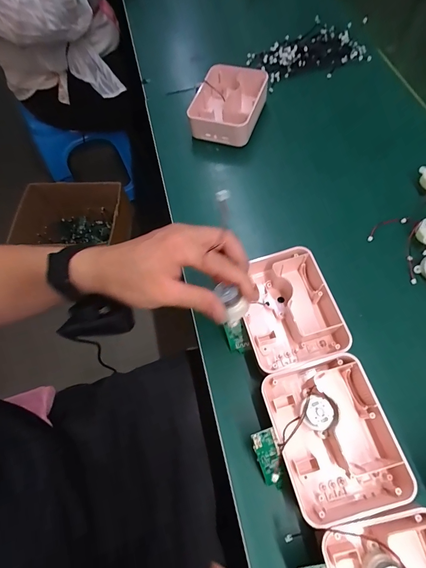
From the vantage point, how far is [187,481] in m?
0.396

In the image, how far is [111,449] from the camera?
395mm

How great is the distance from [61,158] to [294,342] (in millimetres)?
1039

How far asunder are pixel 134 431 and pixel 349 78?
65.5 centimetres

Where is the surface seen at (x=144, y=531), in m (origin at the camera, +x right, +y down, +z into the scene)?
(-0.080, 0.291, 0.369)

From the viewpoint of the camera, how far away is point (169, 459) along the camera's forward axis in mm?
404

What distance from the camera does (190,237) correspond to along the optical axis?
276 mm

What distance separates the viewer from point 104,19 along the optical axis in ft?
2.681

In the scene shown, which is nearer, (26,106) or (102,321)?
(102,321)

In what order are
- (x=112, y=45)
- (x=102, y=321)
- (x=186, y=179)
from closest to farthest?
(x=102, y=321) → (x=186, y=179) → (x=112, y=45)

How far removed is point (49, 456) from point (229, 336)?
25.9 centimetres

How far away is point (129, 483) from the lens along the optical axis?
38.7 cm

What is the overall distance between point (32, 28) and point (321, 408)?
0.810 m

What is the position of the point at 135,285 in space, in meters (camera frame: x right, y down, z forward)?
(-0.067, 0.001, 0.271)

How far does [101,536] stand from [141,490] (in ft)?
0.194

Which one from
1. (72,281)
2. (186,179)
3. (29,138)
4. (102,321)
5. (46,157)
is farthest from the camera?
(29,138)

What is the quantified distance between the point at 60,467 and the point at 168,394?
0.149 metres

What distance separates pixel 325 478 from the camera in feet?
0.987

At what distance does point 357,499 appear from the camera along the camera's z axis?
287 millimetres

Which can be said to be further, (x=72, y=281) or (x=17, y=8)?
(x=17, y=8)

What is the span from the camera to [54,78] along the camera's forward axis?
0.791 metres

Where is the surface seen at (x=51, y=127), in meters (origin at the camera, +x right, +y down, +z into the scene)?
(-0.489, -0.476, 0.952)

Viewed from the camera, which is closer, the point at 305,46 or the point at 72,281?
the point at 72,281
